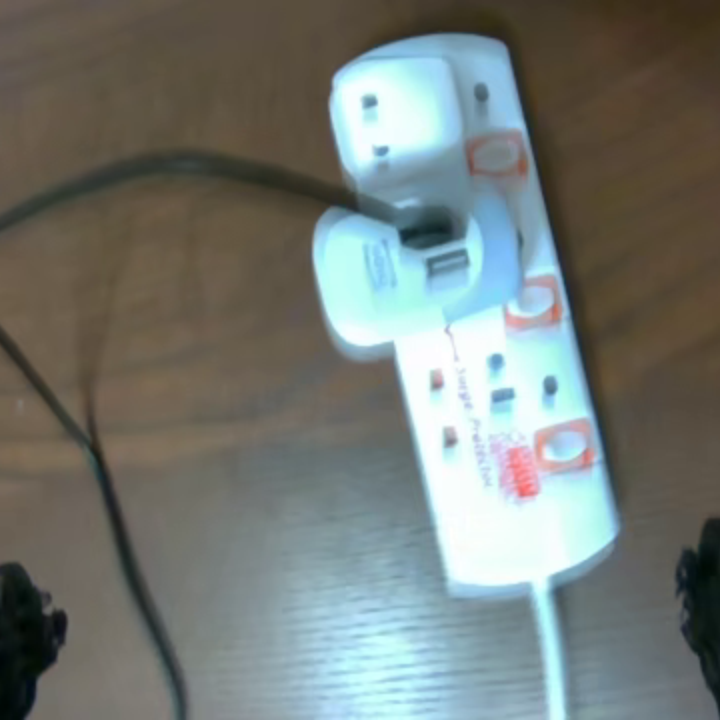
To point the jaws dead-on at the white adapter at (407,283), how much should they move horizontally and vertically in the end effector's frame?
21 mm right, then 5 mm up

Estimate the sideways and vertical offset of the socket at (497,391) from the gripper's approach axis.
56 mm right, then 38 mm down

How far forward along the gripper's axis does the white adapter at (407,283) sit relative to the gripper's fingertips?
About 131 mm

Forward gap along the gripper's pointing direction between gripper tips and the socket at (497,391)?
About 137 mm

